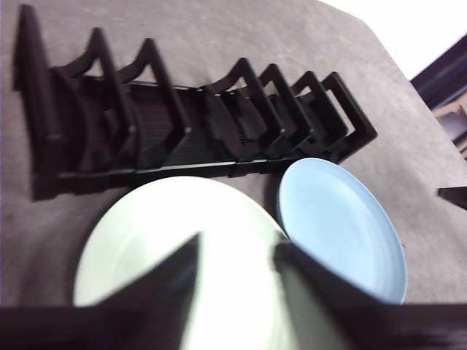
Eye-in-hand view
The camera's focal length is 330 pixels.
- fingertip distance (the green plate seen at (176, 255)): 0.03 m
